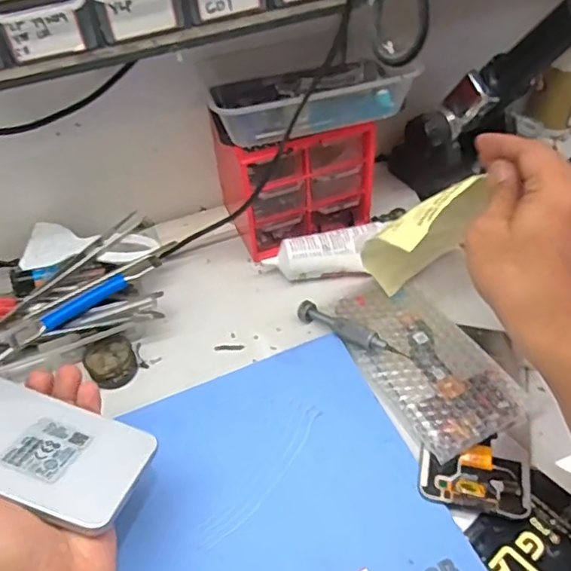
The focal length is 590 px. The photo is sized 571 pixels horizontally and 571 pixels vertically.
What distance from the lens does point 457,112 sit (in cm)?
54.2

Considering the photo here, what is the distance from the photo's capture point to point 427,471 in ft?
1.332

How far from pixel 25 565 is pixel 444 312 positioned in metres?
0.365

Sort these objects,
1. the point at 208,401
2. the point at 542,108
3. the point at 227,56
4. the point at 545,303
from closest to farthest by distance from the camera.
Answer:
1. the point at 545,303
2. the point at 208,401
3. the point at 227,56
4. the point at 542,108

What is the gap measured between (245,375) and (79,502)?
0.586 feet

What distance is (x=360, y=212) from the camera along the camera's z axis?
57.5 cm

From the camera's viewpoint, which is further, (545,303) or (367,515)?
(367,515)

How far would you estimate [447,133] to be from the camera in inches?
21.74

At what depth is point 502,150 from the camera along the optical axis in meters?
0.401

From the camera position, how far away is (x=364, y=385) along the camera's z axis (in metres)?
0.459

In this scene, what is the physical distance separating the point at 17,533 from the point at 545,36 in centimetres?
48.8

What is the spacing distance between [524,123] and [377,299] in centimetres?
30.1

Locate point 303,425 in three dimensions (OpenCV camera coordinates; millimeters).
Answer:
(14, 104, 436)

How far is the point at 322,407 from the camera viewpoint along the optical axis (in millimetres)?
446

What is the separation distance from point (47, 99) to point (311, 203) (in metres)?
0.243

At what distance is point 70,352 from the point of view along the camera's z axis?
18.88 inches

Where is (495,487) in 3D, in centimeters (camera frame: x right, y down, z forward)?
(14.2, 13.6, 39.6)

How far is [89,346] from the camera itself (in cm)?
48.7

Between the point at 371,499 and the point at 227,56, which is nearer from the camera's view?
the point at 371,499

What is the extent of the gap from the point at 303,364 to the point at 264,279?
112 mm

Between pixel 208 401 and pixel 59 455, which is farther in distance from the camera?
pixel 208 401

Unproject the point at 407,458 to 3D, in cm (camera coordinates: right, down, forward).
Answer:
(8.7, 12.3, 41.7)

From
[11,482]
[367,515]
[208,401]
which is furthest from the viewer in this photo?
[208,401]
